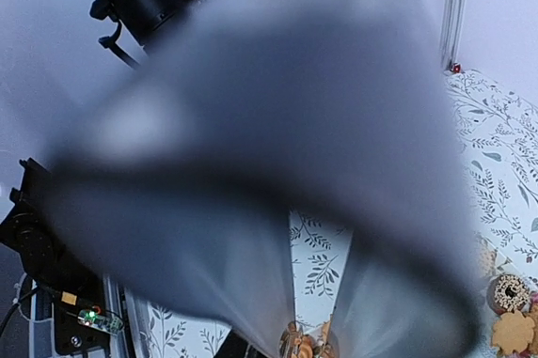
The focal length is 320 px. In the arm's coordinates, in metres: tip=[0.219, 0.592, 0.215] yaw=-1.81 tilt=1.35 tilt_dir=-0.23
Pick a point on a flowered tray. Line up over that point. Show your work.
Flowered tray: pixel (483, 357)
Where the gripper would land: below the picture
Gap right in the picture ≈ 0.149 m
Gap up in the picture ≈ 0.004 m
Picture right, in the arm's axes = (cos(yaw), sin(yaw)) = (cos(-1.81), sin(-1.81)) = (-0.237, -0.972)
Picture up, in the arm's axes = (-sin(yaw), cos(yaw)) = (0.972, -0.237)
Move = gap right × picture right + gap up × picture up = 0.149 × (-0.237, -0.972) + 0.004 × (0.972, -0.237) = (-0.031, -0.146) m
Target = tip + move = (0.219, 0.592) + (-0.031, -0.146) = (0.188, 0.446) m
Length of the move = √((-0.031)² + (-0.146)²) = 0.149 m
Lined up already (within 0.02 m)? 0.149 ≥ 0.02, so no
